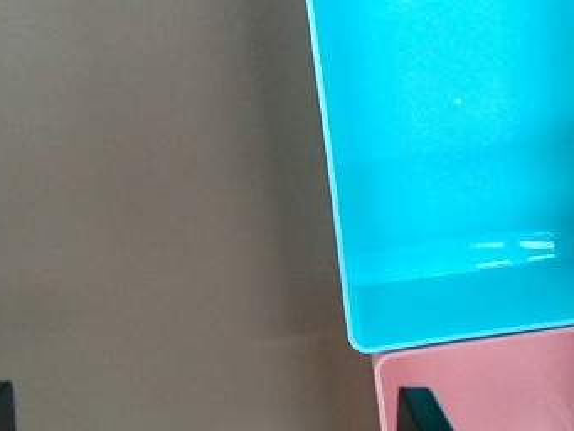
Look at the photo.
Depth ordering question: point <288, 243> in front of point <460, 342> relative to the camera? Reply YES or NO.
NO.
